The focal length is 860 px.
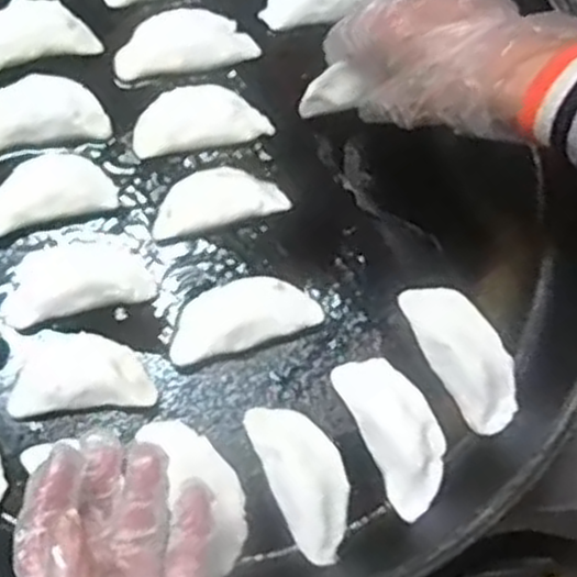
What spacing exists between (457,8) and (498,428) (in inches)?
9.94

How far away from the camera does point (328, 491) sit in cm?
52.8

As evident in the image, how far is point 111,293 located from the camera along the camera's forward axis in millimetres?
550

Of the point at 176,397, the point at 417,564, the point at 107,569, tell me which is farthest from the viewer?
the point at 176,397

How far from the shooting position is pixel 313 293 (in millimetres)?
580

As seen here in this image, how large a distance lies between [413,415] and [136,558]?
205mm

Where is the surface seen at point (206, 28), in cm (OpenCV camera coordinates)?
(-5.9, -18.7, 60.6)

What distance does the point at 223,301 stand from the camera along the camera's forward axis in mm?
569

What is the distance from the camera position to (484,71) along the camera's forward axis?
470mm

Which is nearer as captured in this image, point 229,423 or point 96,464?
point 96,464

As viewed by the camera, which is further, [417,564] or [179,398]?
[179,398]

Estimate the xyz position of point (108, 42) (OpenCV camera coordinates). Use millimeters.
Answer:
(-137, -187, 636)

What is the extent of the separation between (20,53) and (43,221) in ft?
0.41

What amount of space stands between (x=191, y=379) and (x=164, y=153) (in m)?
0.15

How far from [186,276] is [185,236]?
0.03 m

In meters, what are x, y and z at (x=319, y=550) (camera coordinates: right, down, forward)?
(0.017, 0.154, 0.519)

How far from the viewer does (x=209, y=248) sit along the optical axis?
0.58 metres

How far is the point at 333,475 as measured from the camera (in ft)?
1.74

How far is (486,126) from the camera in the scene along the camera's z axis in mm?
480

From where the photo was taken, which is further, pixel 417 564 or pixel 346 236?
pixel 346 236

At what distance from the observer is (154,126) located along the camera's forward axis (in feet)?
1.91

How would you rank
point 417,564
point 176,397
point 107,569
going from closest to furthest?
point 107,569 < point 417,564 < point 176,397

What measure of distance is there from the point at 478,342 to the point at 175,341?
0.19m
